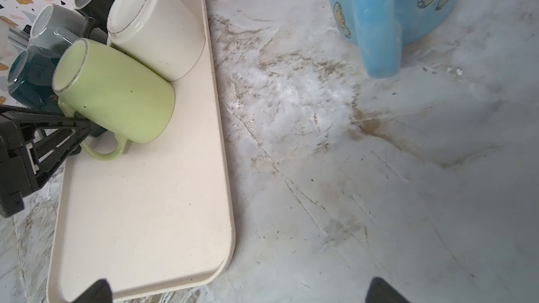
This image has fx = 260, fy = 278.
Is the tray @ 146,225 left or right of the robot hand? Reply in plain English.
From the hand's current position, the tray @ 146,225 is to the left.

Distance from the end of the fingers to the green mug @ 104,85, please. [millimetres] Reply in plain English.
The distance from the fingertips to the green mug @ 104,85 is 235 millimeters.

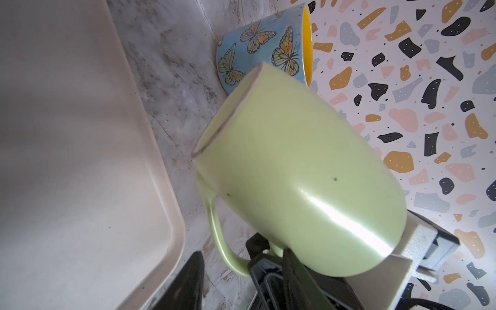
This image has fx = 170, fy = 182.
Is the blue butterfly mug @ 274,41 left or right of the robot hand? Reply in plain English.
From the hand's current position, the blue butterfly mug @ 274,41 is to the right.

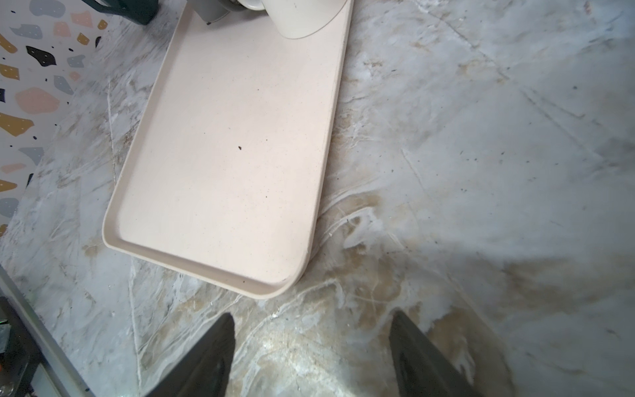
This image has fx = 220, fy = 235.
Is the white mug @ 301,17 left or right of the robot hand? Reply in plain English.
From the hand's current position, the white mug @ 301,17 is to the left.

